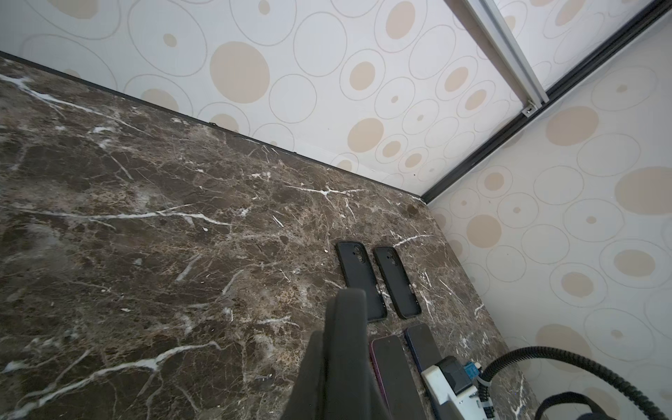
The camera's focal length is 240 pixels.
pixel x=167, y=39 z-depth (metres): 0.373
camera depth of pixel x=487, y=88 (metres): 0.625
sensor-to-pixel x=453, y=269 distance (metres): 0.705
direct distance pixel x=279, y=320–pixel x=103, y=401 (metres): 0.172
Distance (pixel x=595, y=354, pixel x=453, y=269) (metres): 0.342
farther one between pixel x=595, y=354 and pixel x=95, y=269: pixel x=595, y=354
